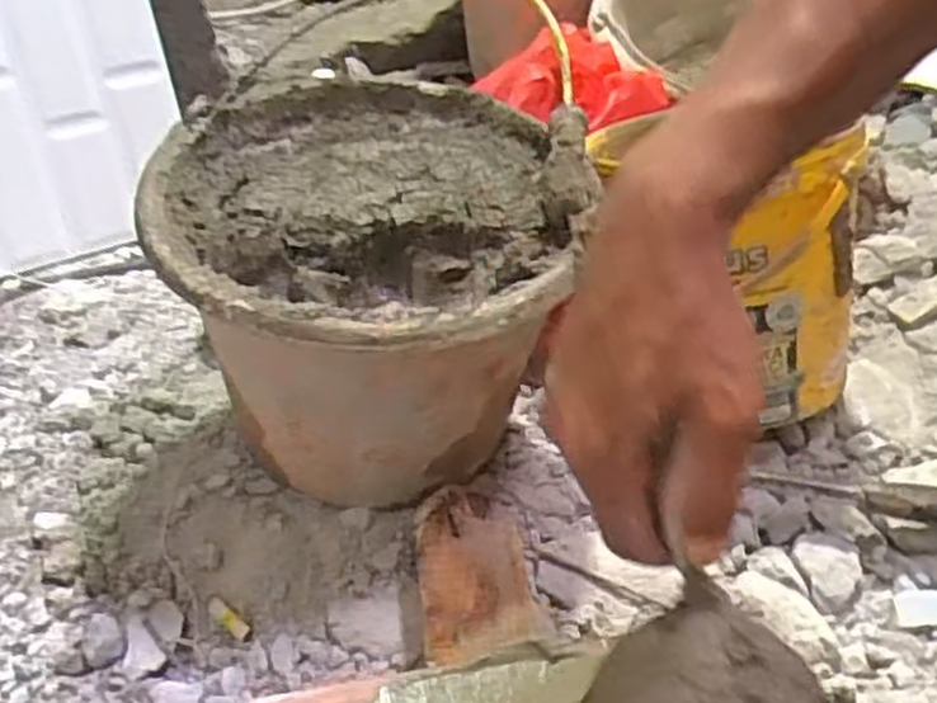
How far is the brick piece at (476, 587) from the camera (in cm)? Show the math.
Edge pixels: (462, 487), (462, 665)
Physical size ≈ 10.2 cm
Size in the image = 665 - 487 = 178 px
Focal length ≈ 950 px
Distance from the camera = focal length × physical size / size in the image = 950 × 10.2 / 178 = 54.4 cm
